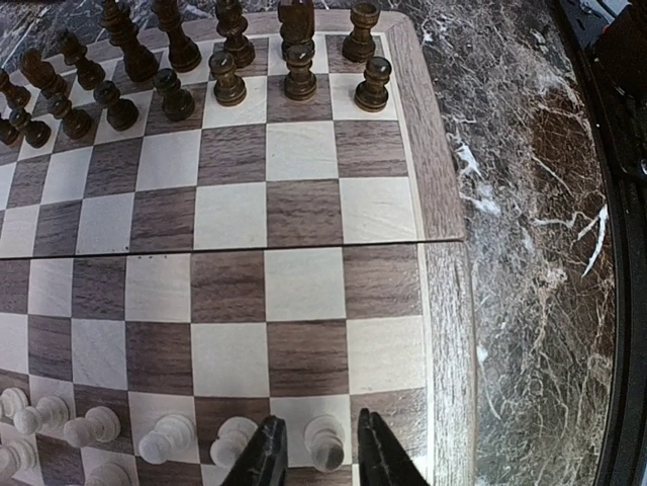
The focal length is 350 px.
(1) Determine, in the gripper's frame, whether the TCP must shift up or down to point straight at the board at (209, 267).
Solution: It's up in the gripper's frame.
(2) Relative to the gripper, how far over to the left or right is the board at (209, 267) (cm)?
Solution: 4.5 cm to the left, more or less.
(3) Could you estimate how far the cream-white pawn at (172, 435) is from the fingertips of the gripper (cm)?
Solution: Close to 6.0 cm.
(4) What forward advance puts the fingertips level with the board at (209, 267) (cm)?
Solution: 5.7 cm.
